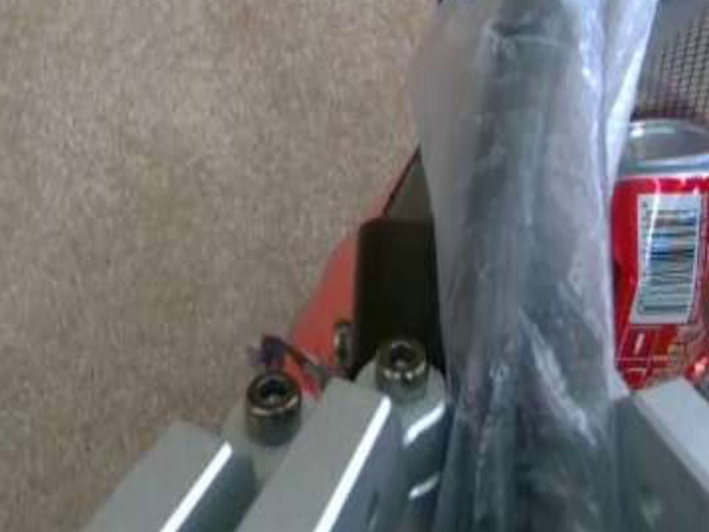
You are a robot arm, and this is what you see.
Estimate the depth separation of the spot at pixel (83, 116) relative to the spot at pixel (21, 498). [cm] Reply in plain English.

From the viewpoint, the spot at pixel (83, 116) is farther than the spot at pixel (21, 498) by approximately 7.6 centimetres.

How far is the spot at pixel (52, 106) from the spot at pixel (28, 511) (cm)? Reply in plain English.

The straight-line distance between the spot at pixel (52, 106) and the spot at pixel (28, 511) is 18.0 centimetres.

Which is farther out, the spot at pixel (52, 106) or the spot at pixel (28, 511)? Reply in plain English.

Given the spot at pixel (52, 106) and the spot at pixel (28, 511), the farther one from the lens is the spot at pixel (52, 106).

